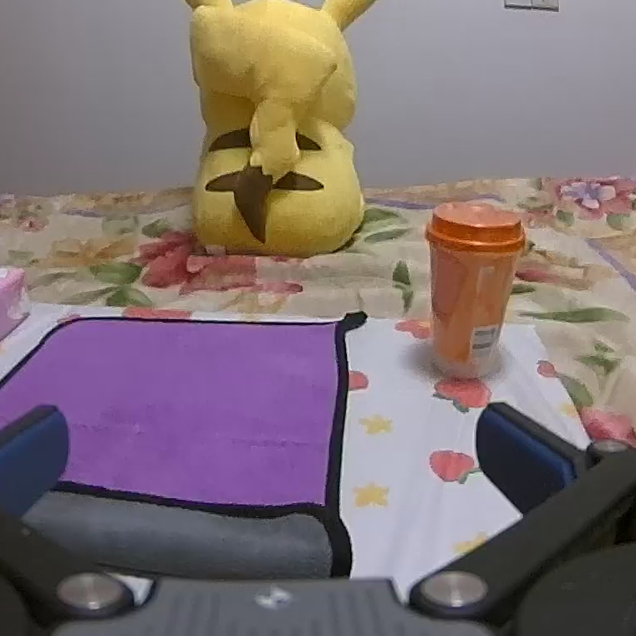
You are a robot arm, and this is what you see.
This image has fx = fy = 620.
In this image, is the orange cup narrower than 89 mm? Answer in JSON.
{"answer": true}
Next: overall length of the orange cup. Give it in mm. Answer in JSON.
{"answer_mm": 146}
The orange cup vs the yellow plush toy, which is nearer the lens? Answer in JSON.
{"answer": "orange cup"}
